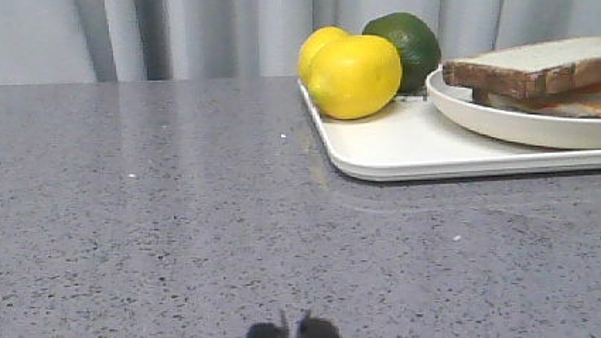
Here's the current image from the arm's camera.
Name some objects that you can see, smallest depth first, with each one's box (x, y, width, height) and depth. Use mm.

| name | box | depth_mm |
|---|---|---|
| yellow lemon | [307, 35, 95, 85] | 513 |
| yellow lemon | [297, 25, 52, 60] | 596 |

